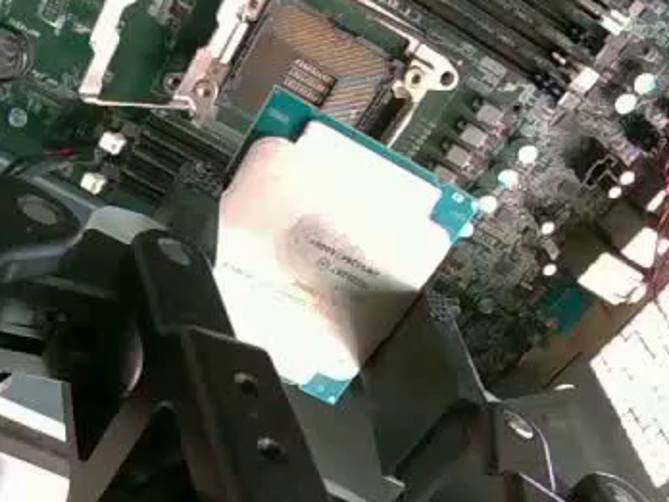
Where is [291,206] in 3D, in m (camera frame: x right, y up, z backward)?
(-0.009, 0.009, -0.156)

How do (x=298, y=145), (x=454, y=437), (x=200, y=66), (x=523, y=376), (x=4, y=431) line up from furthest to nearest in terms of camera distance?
(x=523, y=376) > (x=200, y=66) > (x=4, y=431) > (x=298, y=145) > (x=454, y=437)

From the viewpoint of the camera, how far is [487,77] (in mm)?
318

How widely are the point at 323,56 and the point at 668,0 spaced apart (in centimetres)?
12.6

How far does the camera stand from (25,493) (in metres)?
0.40

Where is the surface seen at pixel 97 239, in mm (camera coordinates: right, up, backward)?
(-36, 2, -113)

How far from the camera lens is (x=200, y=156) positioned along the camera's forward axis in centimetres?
32.4

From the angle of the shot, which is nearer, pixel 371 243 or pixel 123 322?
pixel 123 322

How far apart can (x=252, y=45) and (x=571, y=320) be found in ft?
0.62

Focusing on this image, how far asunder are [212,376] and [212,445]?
0.035ft

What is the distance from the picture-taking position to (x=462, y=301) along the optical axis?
36.9cm

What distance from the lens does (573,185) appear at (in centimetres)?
34.2

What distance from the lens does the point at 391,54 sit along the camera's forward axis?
1.017 feet

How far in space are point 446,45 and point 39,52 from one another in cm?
16.2

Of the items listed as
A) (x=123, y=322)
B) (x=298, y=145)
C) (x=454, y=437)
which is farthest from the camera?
(x=298, y=145)

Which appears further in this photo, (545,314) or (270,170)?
(545,314)

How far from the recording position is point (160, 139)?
320 millimetres

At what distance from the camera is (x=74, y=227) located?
102mm

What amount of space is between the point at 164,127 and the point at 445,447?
0.23m

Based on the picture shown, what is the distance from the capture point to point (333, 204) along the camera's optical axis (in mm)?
157

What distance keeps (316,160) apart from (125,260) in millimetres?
57

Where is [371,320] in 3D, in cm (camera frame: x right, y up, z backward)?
(0.8, -1.5, -16.2)

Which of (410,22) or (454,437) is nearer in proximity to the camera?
(454,437)
